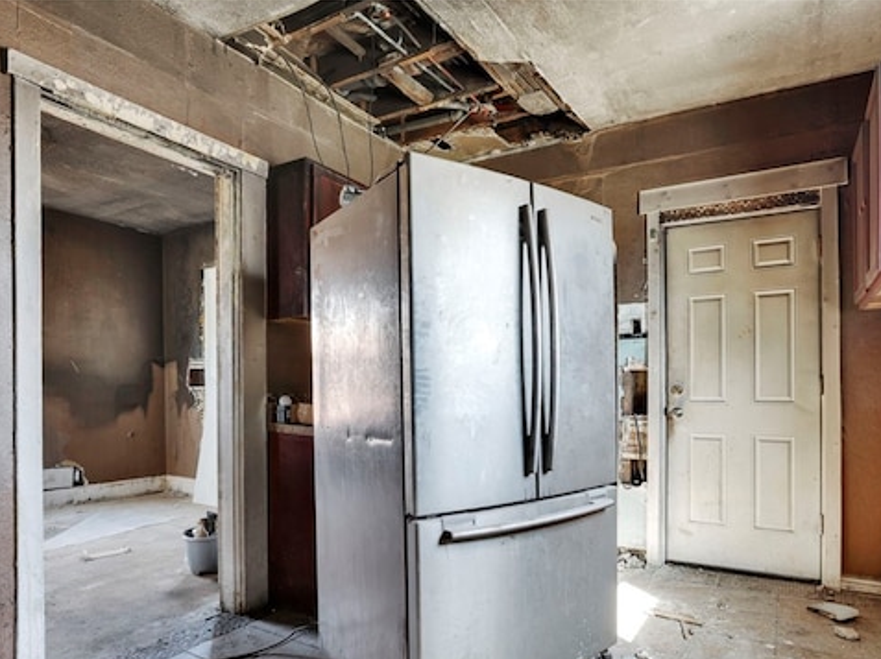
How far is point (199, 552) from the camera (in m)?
3.381
